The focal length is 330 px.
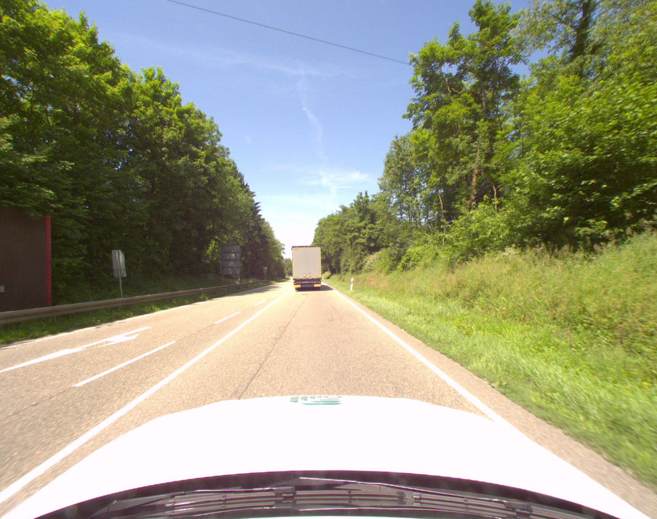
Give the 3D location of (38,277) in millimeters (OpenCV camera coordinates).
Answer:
(-10672, 651, 11385)

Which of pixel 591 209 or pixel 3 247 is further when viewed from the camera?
pixel 3 247

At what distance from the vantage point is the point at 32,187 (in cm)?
1124

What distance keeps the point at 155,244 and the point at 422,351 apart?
22.5 m

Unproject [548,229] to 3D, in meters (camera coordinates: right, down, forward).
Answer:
(6.87, -0.90, 10.67)

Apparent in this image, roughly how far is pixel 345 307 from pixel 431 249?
8.50 meters

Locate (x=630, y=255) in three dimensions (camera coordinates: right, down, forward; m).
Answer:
(6.03, -0.07, 6.90)

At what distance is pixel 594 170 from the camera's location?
8.71 meters

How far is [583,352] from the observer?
558cm

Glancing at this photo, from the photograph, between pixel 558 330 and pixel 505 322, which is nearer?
pixel 558 330

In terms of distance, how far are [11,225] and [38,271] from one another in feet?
6.06

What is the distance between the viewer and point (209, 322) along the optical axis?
34.9ft

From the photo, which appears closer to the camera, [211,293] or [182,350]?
[182,350]

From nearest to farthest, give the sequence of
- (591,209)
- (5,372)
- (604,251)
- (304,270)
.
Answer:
1. (5,372)
2. (604,251)
3. (591,209)
4. (304,270)

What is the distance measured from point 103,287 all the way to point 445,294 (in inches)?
692

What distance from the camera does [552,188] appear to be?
9.60m

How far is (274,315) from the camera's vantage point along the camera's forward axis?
39.2ft

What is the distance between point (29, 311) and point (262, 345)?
7.61m

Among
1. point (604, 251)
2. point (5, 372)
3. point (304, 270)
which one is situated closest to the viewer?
point (5, 372)

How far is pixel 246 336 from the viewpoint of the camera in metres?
7.88

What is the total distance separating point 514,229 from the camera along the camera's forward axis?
507 inches

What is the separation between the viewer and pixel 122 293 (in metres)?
17.1

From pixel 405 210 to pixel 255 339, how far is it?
3039 centimetres
